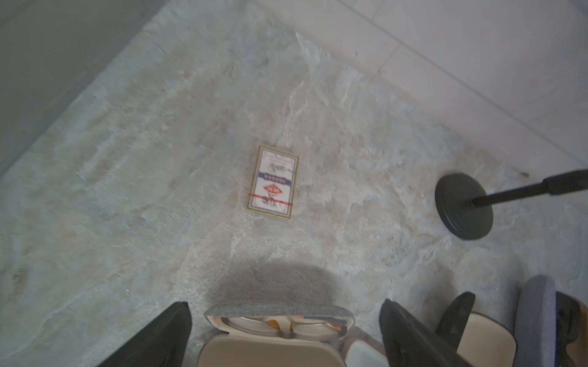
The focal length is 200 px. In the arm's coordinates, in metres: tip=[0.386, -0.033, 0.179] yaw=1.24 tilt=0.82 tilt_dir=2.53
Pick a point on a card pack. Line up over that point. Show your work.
Card pack: pixel (273, 182)
Going straight down, the gripper lands at: (246, 280)
Gap right in the image: about 0.027 m
Gap up in the image: about 0.114 m
Image right, in the arm's axes = (cos(yaw), sin(yaw)) = (cos(1.24), sin(1.24)) = (0.325, 0.946)
Image up, in the arm's axes = (-sin(yaw), cos(yaw)) = (-0.946, 0.325)
Move = gap right * image right + gap up * image up = 0.027 * (0.325, 0.946) + 0.114 * (-0.946, 0.325) = (-0.099, 0.063) m
Target = tip + move = (0.386, -0.033) + (-0.099, 0.063) = (0.287, 0.030) m
Length of the move = sqrt((-0.099)^2 + 0.063^2) = 0.117 m
Lined up before the move (within 0.02 m)? 0.117 >= 0.02, so no
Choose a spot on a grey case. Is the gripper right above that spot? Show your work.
Grey case: pixel (280, 310)
Going straight down, the gripper lands at: (246, 280)
Gap right in the image: about 0.029 m
Gap up in the image: about -0.023 m
Image right, in the arm's axes = (cos(yaw), sin(yaw)) = (cos(1.24), sin(1.24)) = (0.325, 0.946)
Image up, in the arm's axes = (-sin(yaw), cos(yaw)) = (-0.946, 0.325)
Move = gap right * image right + gap up * image up = 0.029 * (0.325, 0.946) + (-0.023) * (-0.946, 0.325) = (0.031, 0.020) m
Target = tip + move = (0.386, -0.033) + (0.031, 0.020) = (0.417, -0.013) m
Length of the move = sqrt(0.031^2 + 0.020^2) = 0.037 m
Lined up (within 0.02 m)? 0.037 >= 0.02, so no
